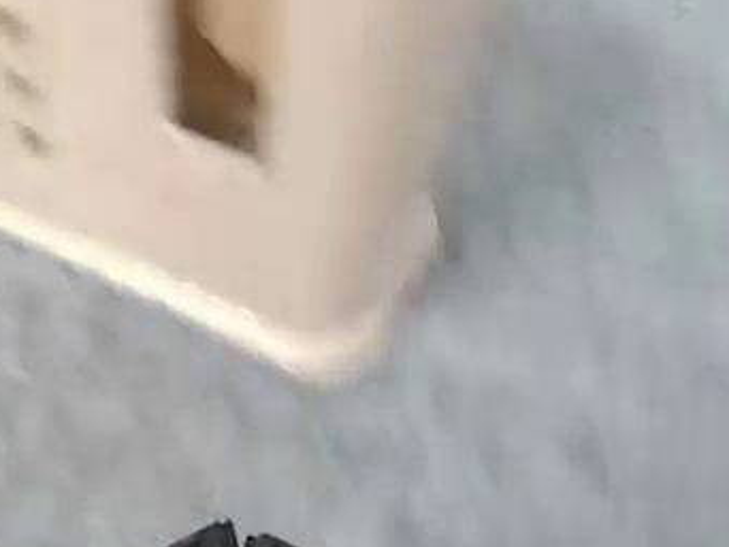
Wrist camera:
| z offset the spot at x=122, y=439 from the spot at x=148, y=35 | 2.8 cm. |
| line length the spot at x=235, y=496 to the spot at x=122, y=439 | 2.8 cm. |
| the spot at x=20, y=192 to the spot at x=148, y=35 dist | 7.0 cm. |
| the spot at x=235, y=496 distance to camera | 20.2 cm. |
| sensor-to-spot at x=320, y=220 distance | 19.9 cm. |
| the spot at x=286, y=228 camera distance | 20.3 cm. |
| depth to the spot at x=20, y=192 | 22.9 cm. |
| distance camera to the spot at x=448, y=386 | 22.7 cm. |
